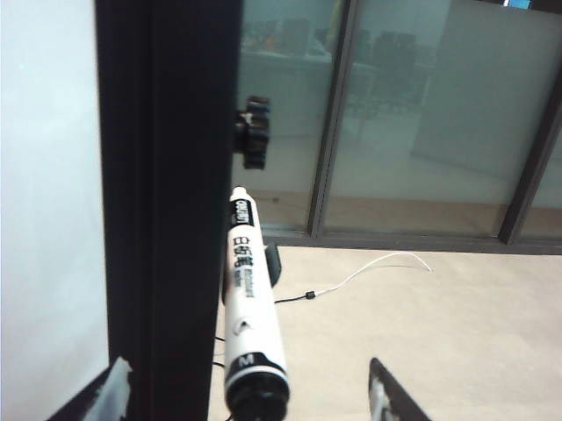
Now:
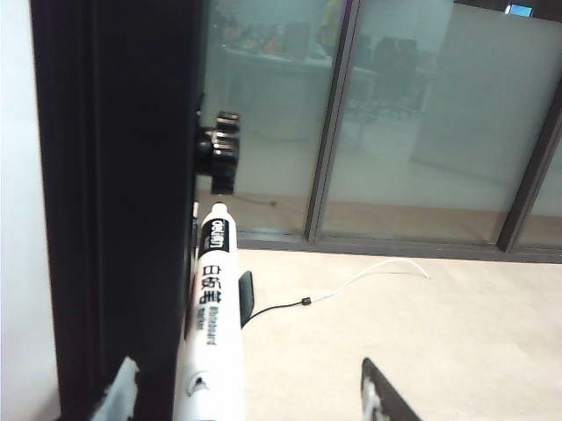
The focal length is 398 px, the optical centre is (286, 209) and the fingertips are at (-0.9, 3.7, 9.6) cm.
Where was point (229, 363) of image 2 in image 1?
[266, 311]
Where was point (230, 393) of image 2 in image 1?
[270, 333]
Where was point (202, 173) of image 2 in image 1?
[237, 150]
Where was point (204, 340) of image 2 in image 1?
[243, 294]
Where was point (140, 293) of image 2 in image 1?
[188, 254]
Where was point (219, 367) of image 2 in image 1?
[258, 313]
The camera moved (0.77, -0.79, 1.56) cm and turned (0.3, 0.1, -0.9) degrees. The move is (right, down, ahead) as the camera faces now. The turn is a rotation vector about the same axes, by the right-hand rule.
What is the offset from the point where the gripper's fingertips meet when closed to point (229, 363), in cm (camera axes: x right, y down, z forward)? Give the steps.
In image 1: (266, 311)
Lens distortion: small
Corrected for the turn = (266, 311) rotated by (-0.3, -0.1, 0.9) degrees = (264, 313)
Shift in y = 313 - 363 = -50 px
Pixels from centre = 313 - 209 = 104 px
Depth = (focal length × move down - pixels from centre × move ahead) / shift = (398 × (-0.79) - 104 × 1.56) / (-50) = (-314.42 - 162.24) / (-50) = -476.66 / (-50) = 9.5 cm
Right of the camera = (x - centre x) × depth / focal length = (229 - 286) × 9.5 / 398 = -1.4 cm
Down from the camera = (y - centre y) × depth / focal length = (363 - 209) × 9.5 / 398 = 3.7 cm
Offset = (right, down, depth) - fingertips = (-1.4, 3.7, 9.5) - (-0.9, 3.7, 9.6) = (-0.5, 0.0, -0.1) cm
Between the fingers? yes
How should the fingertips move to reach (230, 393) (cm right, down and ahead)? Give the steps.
In image 1: (270, 333)
Lens distortion: small
Corrected for the turn = (270, 333) rotated by (-0.3, -0.1, 0.9) degrees = (267, 335)
Shift in y = 335 - 393 = -58 px
Pixels from centre = 335 - 209 = 126 px
Depth = (focal length × move down - pixels from centre × move ahead) / shift = (398 × (-0.79) - 126 × 1.56) / (-58) = (-314.42 - 196.56) / (-58) = -510.98 / (-58) = 8.8 cm
Right of the camera = (x - centre x) × depth / focal length = (230 - 286) × 8.8 / 398 = -1.2 cm
Down from the camera = (y - centre y) × depth / focal length = (393 - 209) × 8.8 / 398 = 4.1 cm
Offset = (right, down, depth) - fingertips = (-1.2, 4.1, 8.8) - (-0.9, 3.7, 9.6) = (-0.3, 0.4, -0.8) cm
Between the fingers? yes
